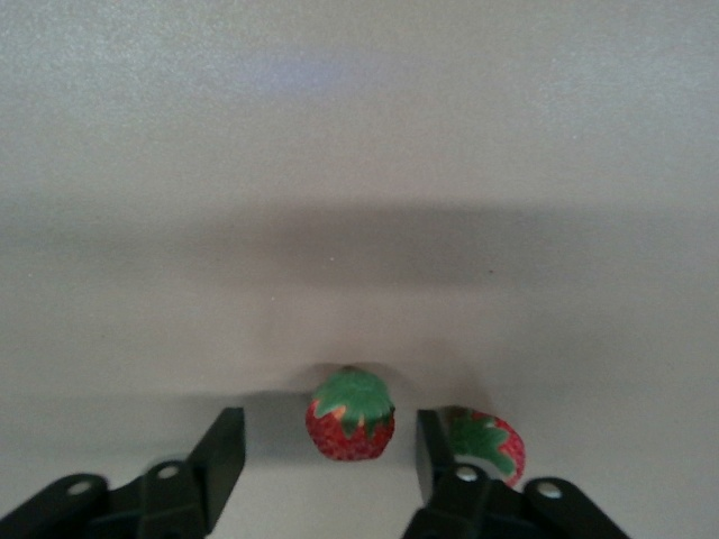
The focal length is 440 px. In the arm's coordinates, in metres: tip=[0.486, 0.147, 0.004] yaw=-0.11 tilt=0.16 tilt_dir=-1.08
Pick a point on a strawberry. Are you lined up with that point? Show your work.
Strawberry: at (351, 412)
Spot straight below the gripper: (333, 429)
Error right in the picture ≈ 0.006 m
Error up in the picture ≈ 0.016 m
Picture right, in the arm's axes = (cos(yaw), sin(yaw)) = (cos(-0.11), sin(-0.11)) = (0.994, -0.110)
Picture up, in the arm's axes = (-sin(yaw), cos(yaw)) = (0.110, 0.994)
Move = error right * picture right + error up * picture up = 0.006 * (0.994, -0.110) + 0.016 * (0.110, 0.994) = (0.008, 0.015) m
Goal = tip + move = (0.486, 0.147) + (0.008, 0.015) = (0.494, 0.162) m
Length of the move = sqrt(0.008^2 + 0.015^2) = 0.017 m
Lined up (within 0.02 m)? 0.017 < 0.02, so yes
